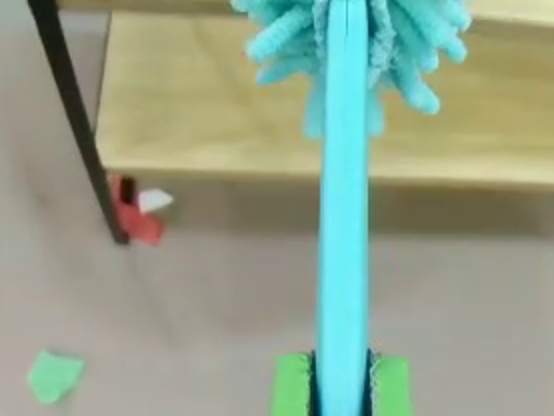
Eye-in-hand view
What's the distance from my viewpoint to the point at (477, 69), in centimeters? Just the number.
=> 49
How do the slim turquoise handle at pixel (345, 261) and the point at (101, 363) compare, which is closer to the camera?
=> slim turquoise handle at pixel (345, 261)
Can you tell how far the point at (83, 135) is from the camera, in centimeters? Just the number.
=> 39
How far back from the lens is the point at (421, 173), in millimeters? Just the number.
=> 456
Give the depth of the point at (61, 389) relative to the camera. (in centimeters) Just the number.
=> 54
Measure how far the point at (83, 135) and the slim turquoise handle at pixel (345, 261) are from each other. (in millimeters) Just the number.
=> 281
